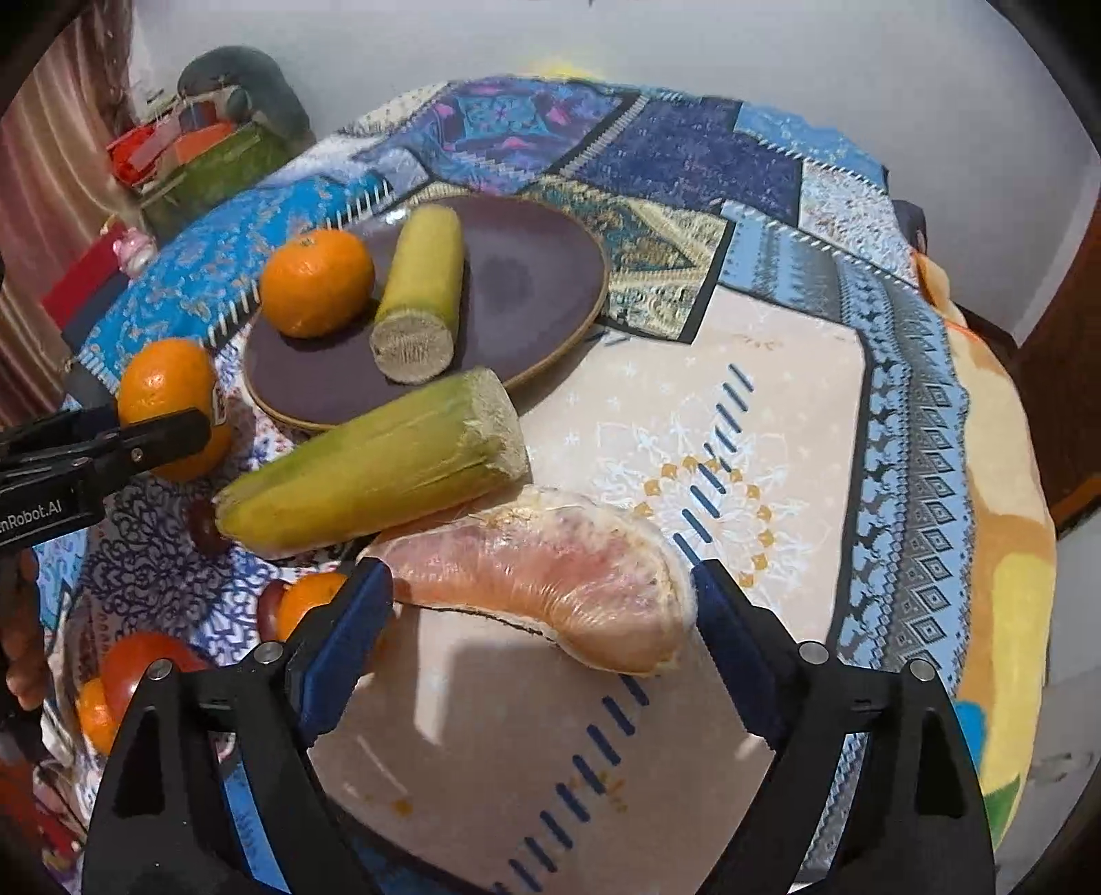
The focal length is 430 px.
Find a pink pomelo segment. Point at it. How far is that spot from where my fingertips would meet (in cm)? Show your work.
Where the fingertips would meet: at (540, 573), depth ≈ 12.9 cm
Pink pomelo segment: at (551, 586), depth ≈ 11.1 cm
Forward = object depth - fingertip depth = 11.1 - 12.9 = -1.8 cm
Right of the fingertips ≈ 0.3 cm
Down from the fingertips ≈ -0.2 cm
Straight-line distance = √(forward² + right² + down²) = √((-1.8)² + 0.3² + (-0.2)²) = 1.8 cm
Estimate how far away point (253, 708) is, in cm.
5.2
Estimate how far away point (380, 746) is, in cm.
10.1
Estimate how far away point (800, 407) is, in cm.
16.1
